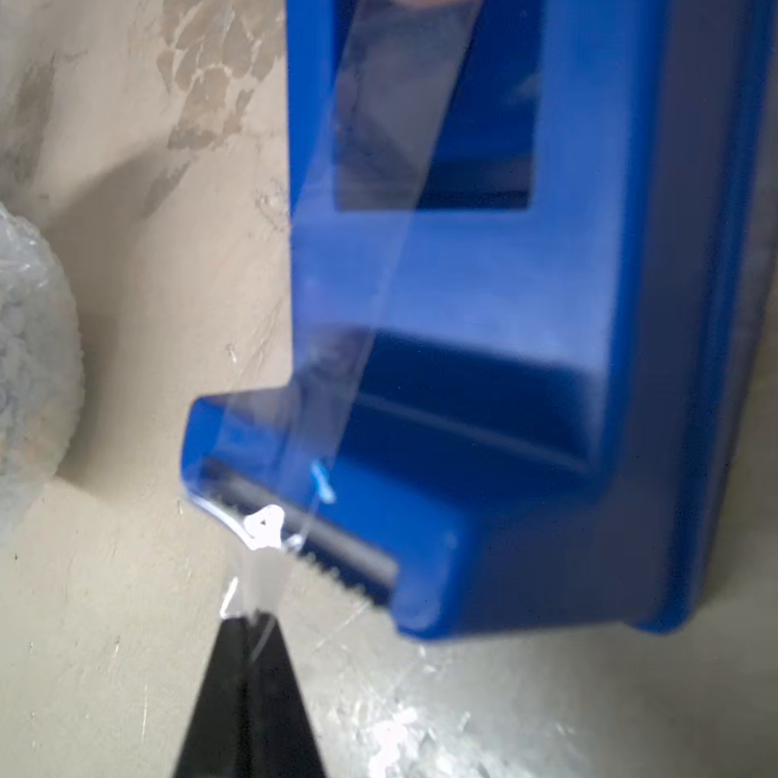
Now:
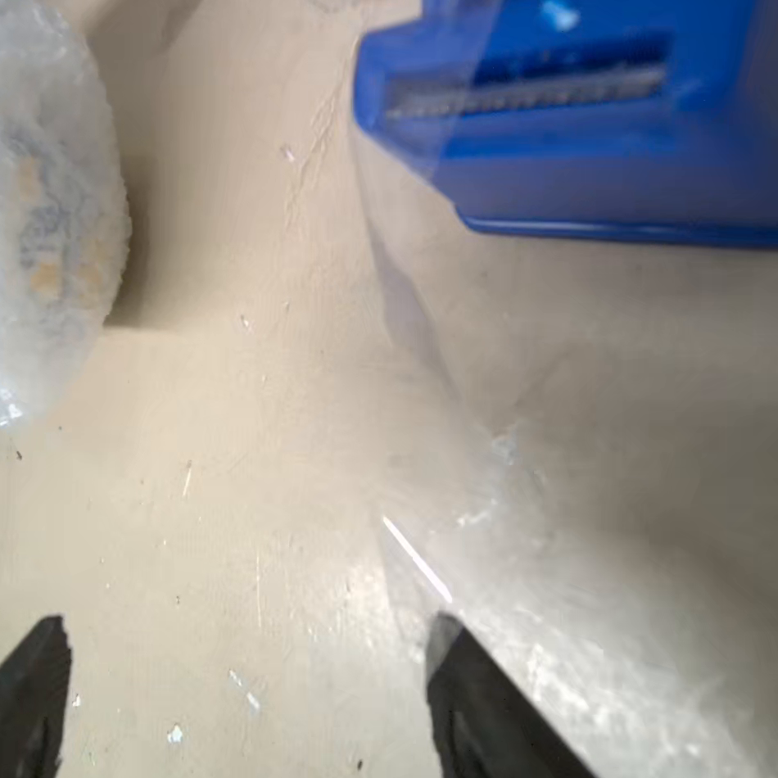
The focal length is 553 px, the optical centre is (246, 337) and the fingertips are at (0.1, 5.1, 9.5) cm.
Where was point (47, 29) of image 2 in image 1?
[16, 245]
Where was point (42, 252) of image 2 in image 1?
out of view
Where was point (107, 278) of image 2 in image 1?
[52, 446]
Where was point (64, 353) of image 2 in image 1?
out of view
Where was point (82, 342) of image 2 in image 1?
[15, 513]
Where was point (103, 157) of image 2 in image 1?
[61, 343]
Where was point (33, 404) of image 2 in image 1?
out of view
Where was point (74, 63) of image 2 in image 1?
[39, 273]
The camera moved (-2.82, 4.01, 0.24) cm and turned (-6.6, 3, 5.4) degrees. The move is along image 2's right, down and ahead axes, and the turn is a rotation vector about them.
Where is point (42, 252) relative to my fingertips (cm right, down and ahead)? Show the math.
Match in image 1: out of view, so can't triangulate
Depth ≈ 16.7 cm
Right of the camera ≈ -6.1 cm
Down from the camera ≈ -2.4 cm
Offset = (right, down, depth) − fingertips = (-6.1, -2.4, 16.7) − (0.1, 5.1, 9.5) = (-6.2, -7.5, 7.2) cm
Is that point where the fingertips would close? no
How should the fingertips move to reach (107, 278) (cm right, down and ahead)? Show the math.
Match in image 1: (52, 446)
Lens distortion: small, but non-square pixels can throw off triangulation
Depth ≈ 19.7 cm
Right of the camera = (x − centre x) × depth ÷ focal length = (107 − 246) × 19.7 ÷ 553 = -5.0 cm
Down from the camera = (y − centre y) × depth ÷ focal length = (278 − 337) × 19.7 ÷ 553 = -2.1 cm
Offset = (right, down, depth) − fingertips = (-5.0, -2.1, 19.7) − (0.1, 5.1, 9.5) = (-5.1, -7.2, 10.2) cm
Is that point where the fingertips would close? no
